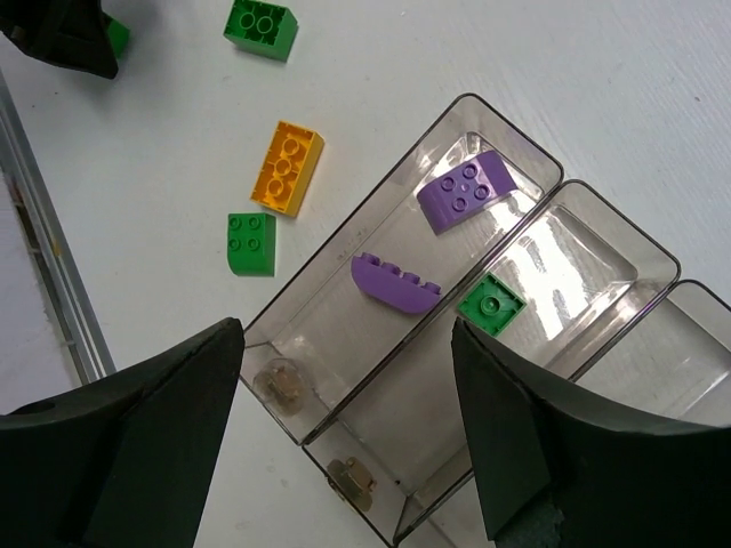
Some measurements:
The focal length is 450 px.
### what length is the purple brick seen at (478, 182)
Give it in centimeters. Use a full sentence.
The true length of the purple brick seen at (478, 182), not its pixel size, is 6.3 centimetres.

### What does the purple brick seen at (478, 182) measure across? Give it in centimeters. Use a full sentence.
Width-wise, the purple brick seen at (478, 182) comes in at 3.2 centimetres.

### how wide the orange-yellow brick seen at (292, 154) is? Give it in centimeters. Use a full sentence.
Edge to edge, the orange-yellow brick seen at (292, 154) spans 3.7 centimetres.

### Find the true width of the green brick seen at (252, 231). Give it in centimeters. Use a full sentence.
The estimated width of the green brick seen at (252, 231) is 3.6 centimetres.

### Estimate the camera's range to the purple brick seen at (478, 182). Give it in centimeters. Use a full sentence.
Along the camera's viewing axis, the purple brick seen at (478, 182) is 29.6 centimetres out.

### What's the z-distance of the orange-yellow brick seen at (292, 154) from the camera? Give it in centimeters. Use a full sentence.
Relative to the camera, the orange-yellow brick seen at (292, 154) sits at a depth of 32.9 centimetres.

